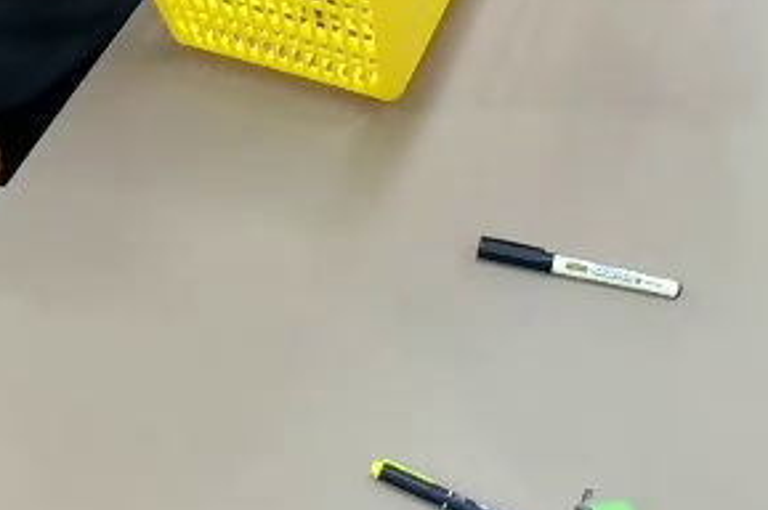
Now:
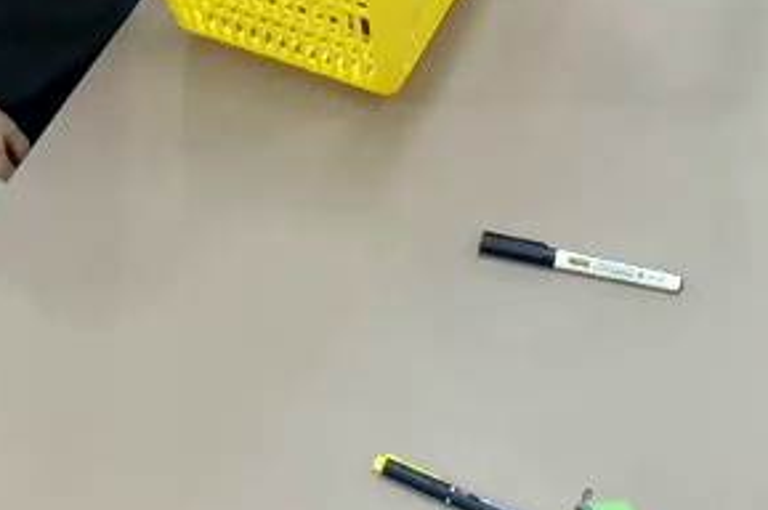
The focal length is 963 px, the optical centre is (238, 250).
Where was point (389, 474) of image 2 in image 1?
[386, 478]
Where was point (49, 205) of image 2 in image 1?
[47, 209]
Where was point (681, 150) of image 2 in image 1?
[679, 155]
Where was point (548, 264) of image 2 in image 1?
[546, 269]
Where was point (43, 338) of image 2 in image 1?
[41, 342]
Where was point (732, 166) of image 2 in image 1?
[730, 171]
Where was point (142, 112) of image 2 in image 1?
[140, 116]
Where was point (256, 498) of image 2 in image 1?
[253, 501]
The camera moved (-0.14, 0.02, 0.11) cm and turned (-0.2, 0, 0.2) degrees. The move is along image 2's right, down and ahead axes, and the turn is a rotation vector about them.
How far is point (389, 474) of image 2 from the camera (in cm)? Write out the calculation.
In image 1: (386, 478)
Lens distortion: small
With the camera's turn undone = (386, 478) rotated by (0.2, 0, -0.2) degrees = (387, 474)
Parallax in x = 387 - 389 = -2 px, too small to triangulate
Depth ≈ 54.7 cm
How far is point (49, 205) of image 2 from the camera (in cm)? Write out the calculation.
In image 1: (47, 209)
Lens distortion: small
With the camera's turn undone = (47, 209) rotated by (0.2, 0, -0.2) degrees = (47, 206)
Parallax in x = 47 - 49 = -2 px, too small to triangulate
Depth ≈ 68.0 cm
